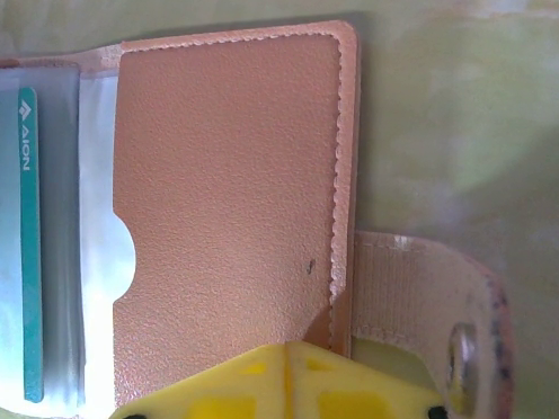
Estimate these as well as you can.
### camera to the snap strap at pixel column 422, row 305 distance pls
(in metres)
About 0.084m

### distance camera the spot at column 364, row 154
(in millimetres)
About 89mm

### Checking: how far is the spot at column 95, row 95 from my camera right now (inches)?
About 4.4in

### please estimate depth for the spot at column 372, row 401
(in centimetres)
About 7.1cm

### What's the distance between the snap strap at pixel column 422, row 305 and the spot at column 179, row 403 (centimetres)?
About 4.7cm

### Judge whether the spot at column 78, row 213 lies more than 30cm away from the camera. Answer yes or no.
No

